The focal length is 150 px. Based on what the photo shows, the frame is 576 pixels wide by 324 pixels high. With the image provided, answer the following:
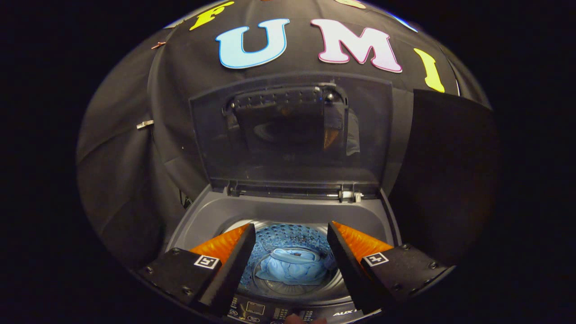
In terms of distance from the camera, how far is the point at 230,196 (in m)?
0.28

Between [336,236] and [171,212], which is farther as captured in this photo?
[171,212]

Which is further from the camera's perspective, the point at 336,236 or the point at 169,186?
the point at 169,186

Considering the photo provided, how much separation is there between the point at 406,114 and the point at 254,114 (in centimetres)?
57.8

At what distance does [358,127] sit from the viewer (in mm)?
199

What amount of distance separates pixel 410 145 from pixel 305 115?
7.50 inches

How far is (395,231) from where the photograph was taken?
0.513ft

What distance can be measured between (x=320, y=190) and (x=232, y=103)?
0.749ft

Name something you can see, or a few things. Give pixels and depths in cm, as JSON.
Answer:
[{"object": "washing machine", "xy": [288, 211], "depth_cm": 27.3}]

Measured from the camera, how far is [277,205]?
269 mm

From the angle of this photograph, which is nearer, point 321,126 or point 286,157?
point 321,126

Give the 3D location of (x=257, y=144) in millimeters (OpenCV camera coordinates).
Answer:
(-58, -45, 235)

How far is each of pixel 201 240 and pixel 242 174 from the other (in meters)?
0.18

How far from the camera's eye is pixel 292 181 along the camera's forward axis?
26.8cm

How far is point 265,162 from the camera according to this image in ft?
0.83

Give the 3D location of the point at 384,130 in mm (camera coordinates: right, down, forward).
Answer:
(145, -67, 193)

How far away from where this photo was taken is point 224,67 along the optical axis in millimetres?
397

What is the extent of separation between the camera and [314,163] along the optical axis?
243 millimetres
